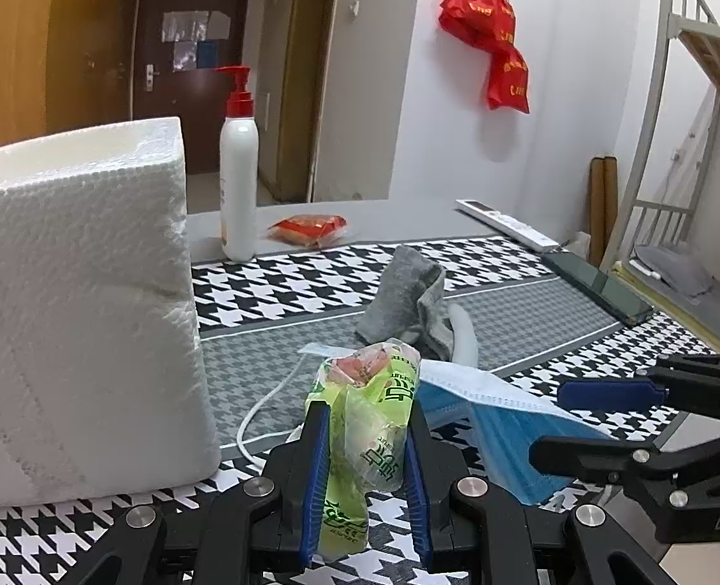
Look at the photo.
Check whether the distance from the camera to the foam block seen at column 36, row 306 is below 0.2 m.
yep
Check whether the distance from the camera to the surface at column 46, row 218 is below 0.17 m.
yep
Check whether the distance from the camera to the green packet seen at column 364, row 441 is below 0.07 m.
nope
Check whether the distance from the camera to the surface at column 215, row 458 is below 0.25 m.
yep
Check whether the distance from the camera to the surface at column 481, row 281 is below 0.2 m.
nope
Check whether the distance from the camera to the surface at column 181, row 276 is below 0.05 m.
nope
